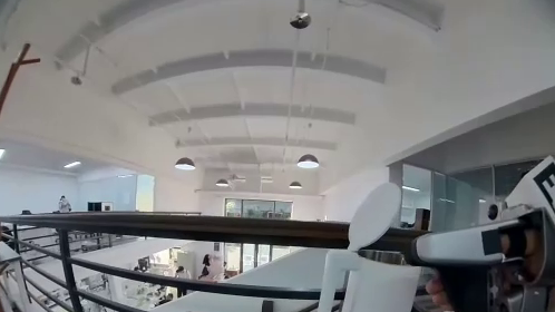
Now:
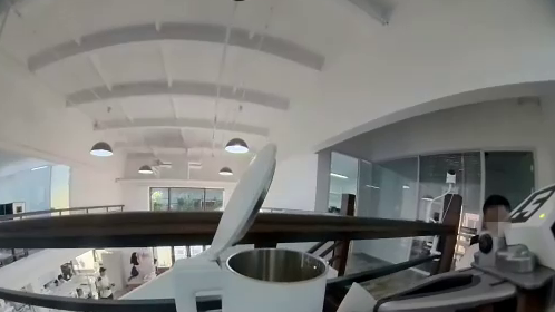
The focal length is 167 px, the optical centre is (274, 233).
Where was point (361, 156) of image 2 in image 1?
[434, 168]
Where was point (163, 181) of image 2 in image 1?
[237, 193]
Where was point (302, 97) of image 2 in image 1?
[369, 110]
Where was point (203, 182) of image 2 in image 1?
[274, 195]
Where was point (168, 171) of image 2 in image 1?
[243, 184]
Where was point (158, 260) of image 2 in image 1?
[228, 263]
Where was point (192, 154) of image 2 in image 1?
[264, 169]
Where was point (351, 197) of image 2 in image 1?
[426, 213]
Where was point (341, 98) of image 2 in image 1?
[409, 110]
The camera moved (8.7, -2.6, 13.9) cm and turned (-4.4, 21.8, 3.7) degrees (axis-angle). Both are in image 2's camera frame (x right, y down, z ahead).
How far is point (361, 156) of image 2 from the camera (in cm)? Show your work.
Same point in image 1: (434, 168)
Lens distortion: too large to triangulate
Depth ≈ 355.4 cm
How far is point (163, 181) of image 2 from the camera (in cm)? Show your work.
Same point in image 1: (237, 193)
Lens distortion: too large to triangulate
Depth ≈ 513.4 cm
